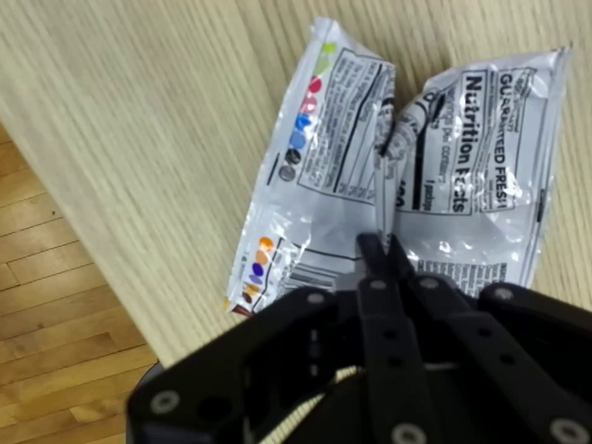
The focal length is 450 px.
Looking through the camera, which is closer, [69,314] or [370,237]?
[370,237]

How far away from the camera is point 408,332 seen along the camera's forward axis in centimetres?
10.0

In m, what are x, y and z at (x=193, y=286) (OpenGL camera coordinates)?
(-0.047, -0.029, -0.205)

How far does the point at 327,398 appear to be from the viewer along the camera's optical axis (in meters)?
0.091

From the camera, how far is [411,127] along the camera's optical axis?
6.22 inches

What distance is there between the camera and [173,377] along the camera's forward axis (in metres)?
0.093

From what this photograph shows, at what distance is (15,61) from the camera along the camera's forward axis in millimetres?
167

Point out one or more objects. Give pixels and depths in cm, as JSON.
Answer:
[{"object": "bag", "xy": [323, 224], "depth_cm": 17.1}]

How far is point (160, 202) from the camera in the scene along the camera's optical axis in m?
0.189

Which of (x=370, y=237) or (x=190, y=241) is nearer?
(x=370, y=237)

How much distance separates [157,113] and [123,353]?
106.9 cm

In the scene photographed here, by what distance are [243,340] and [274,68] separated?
0.350ft

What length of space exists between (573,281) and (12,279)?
1127mm

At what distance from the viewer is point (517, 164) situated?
0.158 meters

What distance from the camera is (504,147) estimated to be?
0.157 metres

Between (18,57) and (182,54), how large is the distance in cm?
6.0

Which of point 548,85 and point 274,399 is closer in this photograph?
point 274,399

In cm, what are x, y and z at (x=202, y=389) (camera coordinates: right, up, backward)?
(-1.9, -3.3, -9.0)
